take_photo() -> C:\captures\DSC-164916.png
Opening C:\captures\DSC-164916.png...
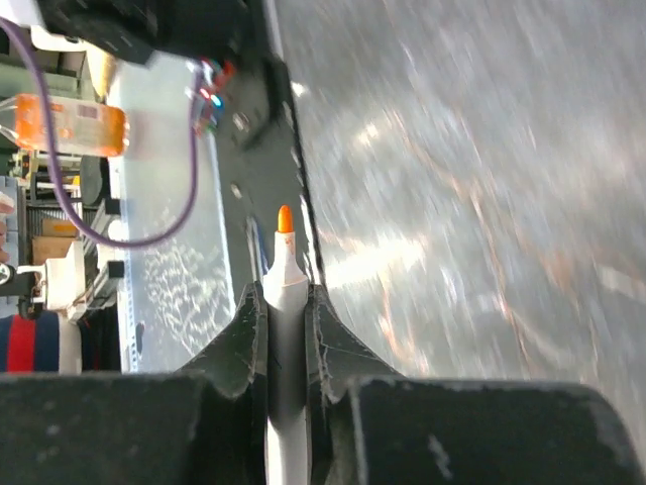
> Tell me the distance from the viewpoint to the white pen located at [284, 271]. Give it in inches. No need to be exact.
Approximately 5 inches
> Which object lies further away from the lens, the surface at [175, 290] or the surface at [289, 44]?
The surface at [175, 290]
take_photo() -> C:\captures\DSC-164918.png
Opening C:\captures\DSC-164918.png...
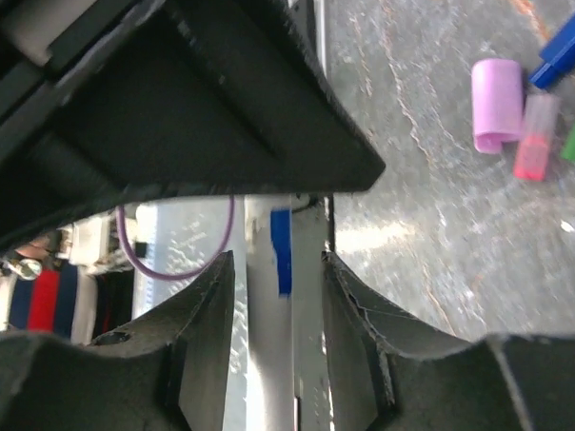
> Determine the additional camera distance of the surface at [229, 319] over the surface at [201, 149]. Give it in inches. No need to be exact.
Approximately 1 inch
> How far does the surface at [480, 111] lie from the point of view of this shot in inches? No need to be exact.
Approximately 8 inches
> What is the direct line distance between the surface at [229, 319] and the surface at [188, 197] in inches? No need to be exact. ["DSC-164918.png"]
Approximately 2 inches
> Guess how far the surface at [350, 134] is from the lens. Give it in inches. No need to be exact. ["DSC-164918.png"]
Approximately 5 inches
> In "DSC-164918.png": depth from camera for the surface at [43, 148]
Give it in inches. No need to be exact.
Approximately 3 inches
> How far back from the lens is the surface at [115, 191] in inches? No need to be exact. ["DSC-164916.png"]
Approximately 29 inches
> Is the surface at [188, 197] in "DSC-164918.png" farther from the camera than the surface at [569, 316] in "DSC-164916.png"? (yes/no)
No
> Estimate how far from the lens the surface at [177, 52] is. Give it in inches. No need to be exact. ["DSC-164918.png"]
Approximately 4 inches
